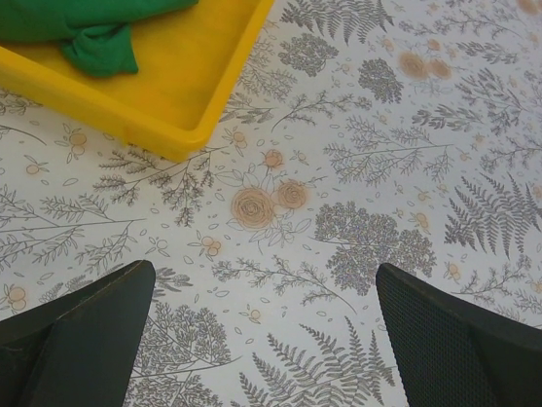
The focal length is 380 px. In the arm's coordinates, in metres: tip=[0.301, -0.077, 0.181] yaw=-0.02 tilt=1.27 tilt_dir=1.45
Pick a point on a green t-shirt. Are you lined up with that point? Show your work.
Green t-shirt: at (86, 18)
Where the gripper would land, going straight down: (200, 322)
Gap right in the picture: about -0.116 m
Gap up in the picture: about 0.234 m
Picture right, in the arm's axes = (cos(yaw), sin(yaw)) = (cos(-0.02), sin(-0.02)) = (1.000, -0.020)
Picture up, in the arm's axes = (-sin(yaw), cos(yaw)) = (0.020, 1.000)
Move = gap right * picture right + gap up * picture up = -0.116 * (1.000, -0.020) + 0.234 * (0.020, 1.000) = (-0.111, 0.236) m
Goal = tip + move = (0.301, -0.077) + (-0.111, 0.236) = (0.190, 0.159) m
Length of the move = sqrt((-0.111)^2 + 0.236^2) = 0.261 m
Lined up (within 0.02 m)? 0.261 >= 0.02, so no
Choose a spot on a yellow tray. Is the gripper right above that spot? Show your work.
Yellow tray: at (163, 109)
Where the gripper would land, going straight down: (200, 322)
Gap right in the picture: about -0.046 m
Gap up in the picture: about 0.184 m
Picture right, in the arm's axes = (cos(yaw), sin(yaw)) = (cos(-0.02), sin(-0.02)) = (1.000, -0.020)
Picture up, in the arm's axes = (-sin(yaw), cos(yaw)) = (0.020, 1.000)
Move = gap right * picture right + gap up * picture up = -0.046 * (1.000, -0.020) + 0.184 * (0.020, 1.000) = (-0.042, 0.185) m
Goal = tip + move = (0.301, -0.077) + (-0.042, 0.185) = (0.259, 0.108) m
Length of the move = sqrt((-0.042)^2 + 0.185^2) = 0.190 m
Lined up (within 0.02 m)? 0.190 >= 0.02, so no
